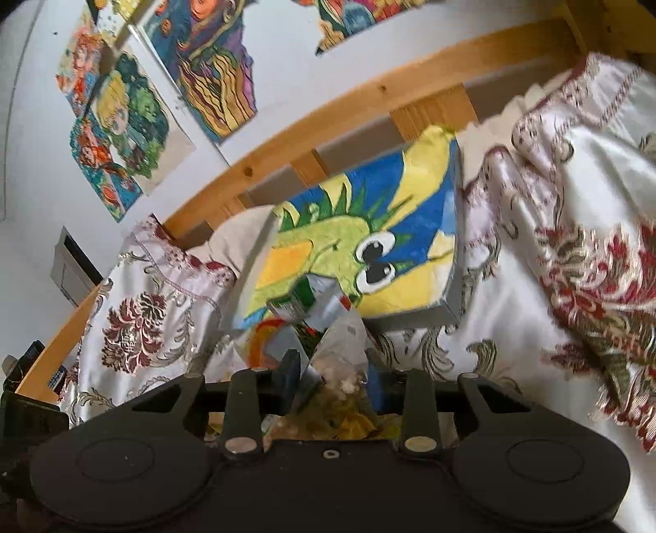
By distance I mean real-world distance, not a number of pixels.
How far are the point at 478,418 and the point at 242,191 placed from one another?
1.890 feet

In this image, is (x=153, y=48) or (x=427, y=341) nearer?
(x=427, y=341)

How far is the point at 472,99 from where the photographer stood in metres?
0.34

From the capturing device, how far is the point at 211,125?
542 mm

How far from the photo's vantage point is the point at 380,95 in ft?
1.23

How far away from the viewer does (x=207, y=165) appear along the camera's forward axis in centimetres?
61.4

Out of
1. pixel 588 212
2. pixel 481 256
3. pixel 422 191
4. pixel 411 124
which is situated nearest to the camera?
pixel 588 212

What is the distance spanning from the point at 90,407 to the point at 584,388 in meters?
0.60

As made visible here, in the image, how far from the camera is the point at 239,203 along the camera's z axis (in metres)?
0.58

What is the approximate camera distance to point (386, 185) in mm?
401

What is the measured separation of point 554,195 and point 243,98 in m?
0.54

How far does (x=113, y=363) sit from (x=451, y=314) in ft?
1.86

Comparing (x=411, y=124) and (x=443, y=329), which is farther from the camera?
(x=411, y=124)

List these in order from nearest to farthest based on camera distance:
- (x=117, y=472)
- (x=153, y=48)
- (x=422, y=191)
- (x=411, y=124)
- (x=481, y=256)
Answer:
(x=117, y=472) < (x=481, y=256) < (x=422, y=191) < (x=411, y=124) < (x=153, y=48)

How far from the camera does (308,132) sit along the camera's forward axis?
446 mm

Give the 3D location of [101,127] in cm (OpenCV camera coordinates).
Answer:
(-65.5, -44.1, 60.0)

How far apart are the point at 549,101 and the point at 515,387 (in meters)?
0.26

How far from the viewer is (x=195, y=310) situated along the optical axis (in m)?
0.48

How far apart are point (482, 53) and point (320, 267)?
380 mm

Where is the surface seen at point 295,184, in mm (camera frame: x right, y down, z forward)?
(-65, -174, 521)

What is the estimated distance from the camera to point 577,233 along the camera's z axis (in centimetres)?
15.4

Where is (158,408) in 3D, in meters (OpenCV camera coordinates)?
(-0.047, 0.034, 0.068)

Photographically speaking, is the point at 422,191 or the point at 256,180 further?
the point at 256,180
